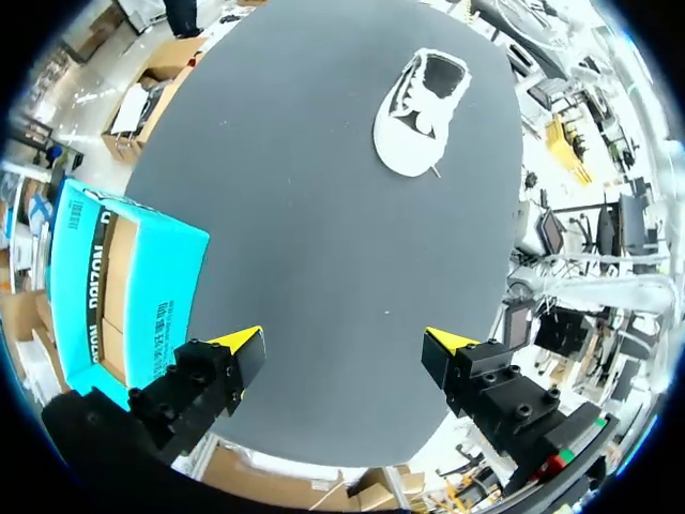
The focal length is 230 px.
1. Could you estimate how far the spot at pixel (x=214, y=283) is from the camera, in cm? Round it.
27
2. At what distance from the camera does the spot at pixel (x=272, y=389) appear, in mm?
279
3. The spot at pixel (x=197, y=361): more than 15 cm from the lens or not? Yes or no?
no
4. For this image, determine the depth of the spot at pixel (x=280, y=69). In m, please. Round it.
0.28
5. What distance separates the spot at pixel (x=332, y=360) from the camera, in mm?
290
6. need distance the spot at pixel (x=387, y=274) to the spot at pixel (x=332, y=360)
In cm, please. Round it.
14
